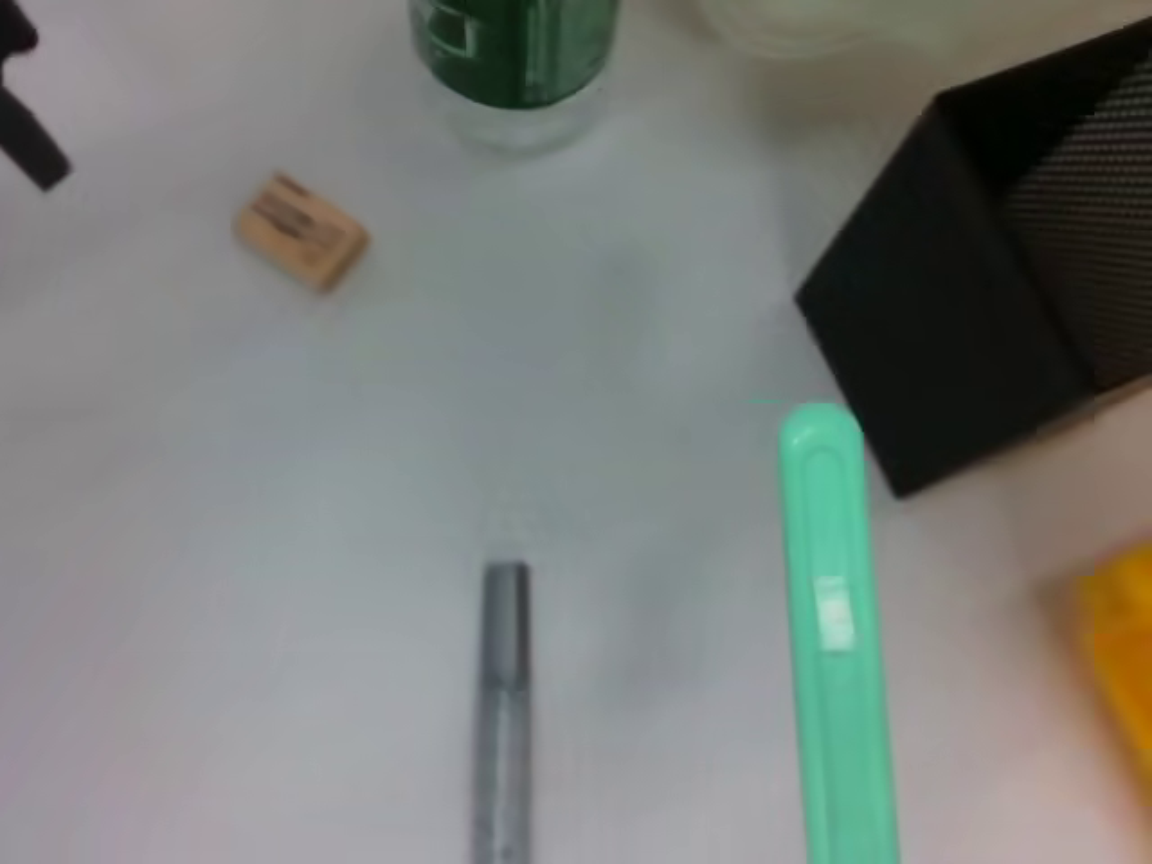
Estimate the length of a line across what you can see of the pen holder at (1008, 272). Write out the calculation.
Physical size ≈ 7.3 cm
Edge pixels: (943, 92), (1084, 413)
Size in pixels = √((1084 − 943)² + (413 − 92)²) = 351 px
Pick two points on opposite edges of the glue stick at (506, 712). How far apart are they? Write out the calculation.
Physical size ≈ 1.5 cm
Edge pixels: (476, 712), (530, 712)
Size in pixels = 530 − 476 = 54 px
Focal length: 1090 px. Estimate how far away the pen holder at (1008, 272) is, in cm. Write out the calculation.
Distance from the camera = focal length × physical size ÷ size in pixels = 1090 × 7.3 ÷ 351 = 22.7 cm
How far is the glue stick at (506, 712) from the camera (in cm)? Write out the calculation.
Distance from the camera = focal length × physical size ÷ size in pixels = 1090 × 1.5 ÷ 54 = 30.3 cm
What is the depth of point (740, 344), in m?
0.33
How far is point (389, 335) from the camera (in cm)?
32.4
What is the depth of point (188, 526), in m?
0.30
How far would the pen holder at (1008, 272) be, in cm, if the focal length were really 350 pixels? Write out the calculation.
Distance from the camera = focal length × physical size ÷ size in pixels = 350 × 7.3 ÷ 351 = 7.3 cm
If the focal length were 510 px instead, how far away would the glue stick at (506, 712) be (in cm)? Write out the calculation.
Distance from the camera = focal length × physical size ÷ size in pixels = 510 × 1.5 ÷ 54 = 14.2 cm
